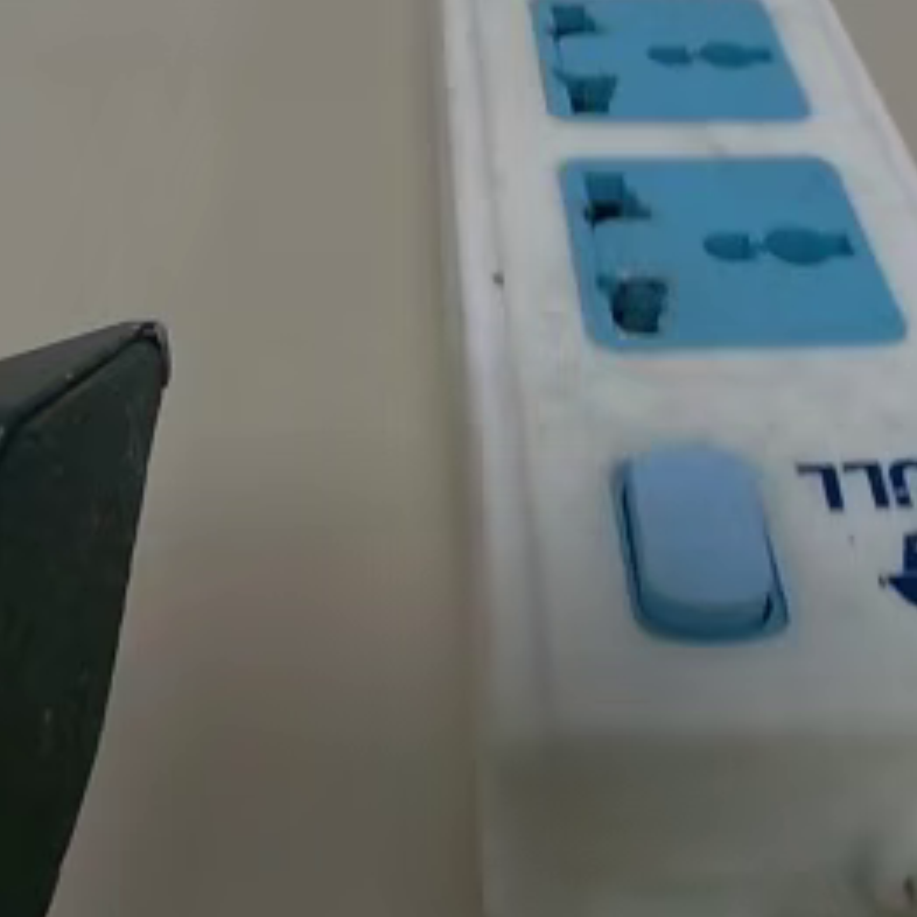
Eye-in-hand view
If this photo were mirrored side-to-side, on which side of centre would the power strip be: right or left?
Left

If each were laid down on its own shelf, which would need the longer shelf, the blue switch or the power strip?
The power strip

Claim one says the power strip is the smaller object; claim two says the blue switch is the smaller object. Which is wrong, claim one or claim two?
Claim one

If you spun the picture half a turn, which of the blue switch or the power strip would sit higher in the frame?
The blue switch

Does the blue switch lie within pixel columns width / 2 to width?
Yes

